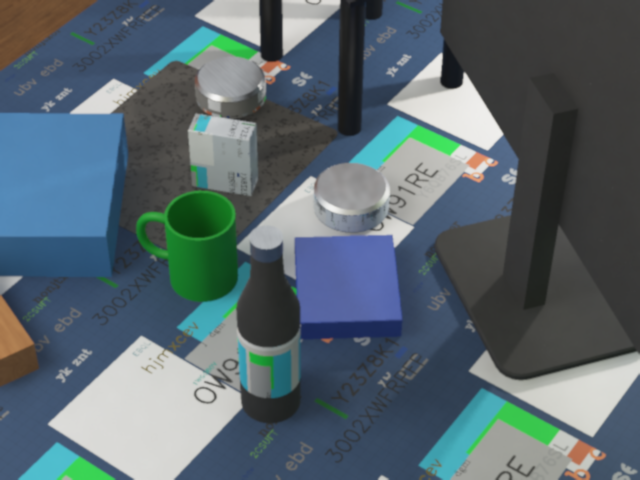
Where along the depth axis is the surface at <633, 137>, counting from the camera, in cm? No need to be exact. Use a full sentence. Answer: From the lens, the surface at <633, 137> is about 128 centimeters away.
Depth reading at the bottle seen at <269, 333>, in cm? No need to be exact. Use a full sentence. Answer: The distance from the camera to the bottle seen at <269, 333> is 137 centimeters.
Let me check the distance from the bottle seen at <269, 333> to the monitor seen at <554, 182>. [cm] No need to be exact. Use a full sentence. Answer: Going straight from the bottle seen at <269, 333> to the monitor seen at <554, 182> covers 31 centimeters.
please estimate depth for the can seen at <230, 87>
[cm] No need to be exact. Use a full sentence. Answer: Looking through the camera, the can seen at <230, 87> is about 178 centimeters away.
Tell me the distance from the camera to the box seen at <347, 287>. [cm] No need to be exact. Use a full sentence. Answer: From the viewpoint of this photo, the box seen at <347, 287> is 156 centimeters away.
